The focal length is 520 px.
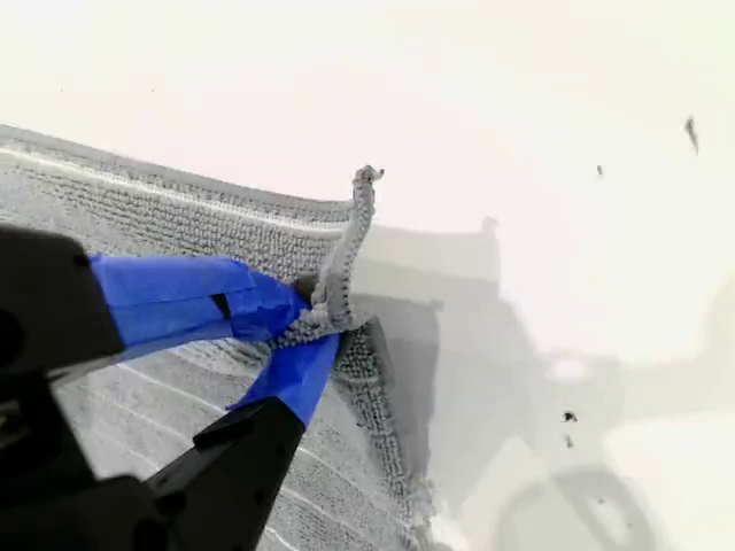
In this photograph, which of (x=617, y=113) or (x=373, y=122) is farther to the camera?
(x=373, y=122)

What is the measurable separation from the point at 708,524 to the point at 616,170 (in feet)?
0.349

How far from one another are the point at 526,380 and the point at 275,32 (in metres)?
0.130

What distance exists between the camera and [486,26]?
129mm

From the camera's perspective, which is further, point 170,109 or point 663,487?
point 170,109

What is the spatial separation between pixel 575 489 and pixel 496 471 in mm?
25

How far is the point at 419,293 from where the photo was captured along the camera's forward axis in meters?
0.162

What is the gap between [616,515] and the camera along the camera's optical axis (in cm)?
16.1

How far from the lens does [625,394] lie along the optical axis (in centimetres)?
14.6

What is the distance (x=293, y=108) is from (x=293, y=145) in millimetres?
11

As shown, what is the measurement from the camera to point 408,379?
6.89 inches

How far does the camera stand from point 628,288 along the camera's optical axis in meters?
0.136

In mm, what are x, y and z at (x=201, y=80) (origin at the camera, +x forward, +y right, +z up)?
(177, -58, 66)

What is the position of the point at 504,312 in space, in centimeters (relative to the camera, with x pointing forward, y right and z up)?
(15.2, 3.9, -1.1)

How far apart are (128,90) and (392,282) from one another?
0.125 m

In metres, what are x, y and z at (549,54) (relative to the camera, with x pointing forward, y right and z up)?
(0.125, 0.043, 0.053)

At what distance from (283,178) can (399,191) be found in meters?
0.042

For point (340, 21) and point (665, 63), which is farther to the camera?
point (340, 21)

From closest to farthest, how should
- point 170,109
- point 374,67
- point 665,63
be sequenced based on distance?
1. point 665,63
2. point 374,67
3. point 170,109

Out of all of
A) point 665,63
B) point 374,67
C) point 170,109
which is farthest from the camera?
point 170,109

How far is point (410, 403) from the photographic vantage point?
0.178 meters

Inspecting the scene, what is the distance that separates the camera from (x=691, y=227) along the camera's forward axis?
12.4 cm

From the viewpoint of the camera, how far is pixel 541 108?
13.0cm
